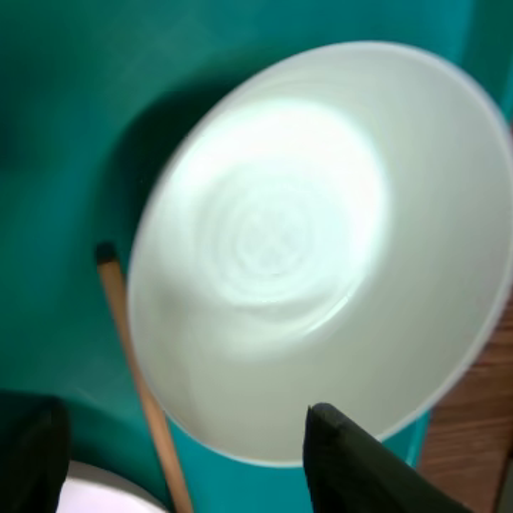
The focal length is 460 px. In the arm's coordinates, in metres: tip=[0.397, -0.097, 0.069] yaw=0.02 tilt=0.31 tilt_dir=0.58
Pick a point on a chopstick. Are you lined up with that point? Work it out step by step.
Chopstick: at (107, 261)
Spot straight below the gripper: (160, 363)
Gap right in the image ≈ -0.009 m
Gap up in the image ≈ 0.014 m
Image right, in the arm's axes = (cos(yaw), sin(yaw)) = (cos(0.02), sin(0.02)) = (1.000, 0.020)
Image up, in the arm's axes = (-sin(yaw), cos(yaw)) = (-0.020, 1.000)
Move = gap right * image right + gap up * image up = -0.009 * (1.000, 0.020) + 0.014 * (-0.020, 1.000) = (-0.009, 0.014) m
Goal = tip + move = (0.397, -0.097) + (-0.009, 0.014) = (0.388, -0.083) m
Distance to move = sqrt((-0.009)^2 + 0.014^2) = 0.017 m
Lined up (within 0.02 m)? 0.017 < 0.02, so yes
